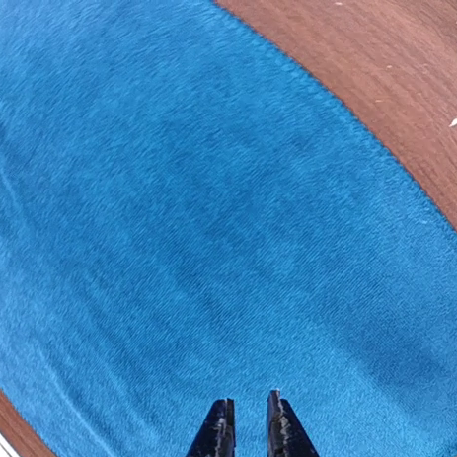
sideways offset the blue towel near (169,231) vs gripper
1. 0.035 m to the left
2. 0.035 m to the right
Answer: 1. 0.035 m to the left
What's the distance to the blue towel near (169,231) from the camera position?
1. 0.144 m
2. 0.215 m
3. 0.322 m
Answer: 1. 0.144 m
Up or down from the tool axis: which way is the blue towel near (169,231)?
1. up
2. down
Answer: 1. up
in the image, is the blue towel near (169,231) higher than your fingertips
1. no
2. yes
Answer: 2. yes
